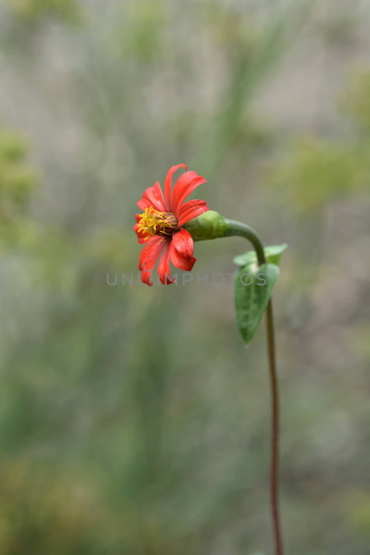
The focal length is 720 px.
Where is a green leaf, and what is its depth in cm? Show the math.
Location: (253, 296)
Edges: (246, 343), (259, 266)
Span in pixels = √((259 − 246)² + (343 − 266)²) = 78 px
Actual span ≈ 2.2 cm
Depth = focal length × actual span / span in pixels = 720 × 2.2 / 78 = 20.3 cm
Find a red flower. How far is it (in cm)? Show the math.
Location: (168, 224)
Edges: (151, 284), (181, 163)
Span in pixels = √((181 − 151)² + (284 − 163)²) = 125 px
Actual span ≈ 3.5 cm
Depth = focal length × actual span / span in pixels = 720 × 3.5 / 125 = 20.2 cm
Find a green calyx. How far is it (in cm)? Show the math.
Location: (207, 226)
Edges: (182, 227), (228, 223)
Span in pixels = √((228 − 182)² + (227 − 223)²) = 46 px
Actual span ≈ 1.2 cm
Depth = focal length × actual span / span in pixels = 720 × 1.2 / 46 = 18.8 cm
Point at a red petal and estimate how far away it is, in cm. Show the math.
Location: (150, 258)
Edges: (143, 282), (157, 236)
Span in pixels = √((157 − 143)² + (282 − 236)²) = 48 px
Actual span ≈ 1.4 cm
Depth = focal length × actual span / span in pixels = 720 × 1.4 / 48 = 21.0 cm
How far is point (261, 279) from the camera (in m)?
0.198
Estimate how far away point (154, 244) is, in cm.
20.7
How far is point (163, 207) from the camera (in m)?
0.206
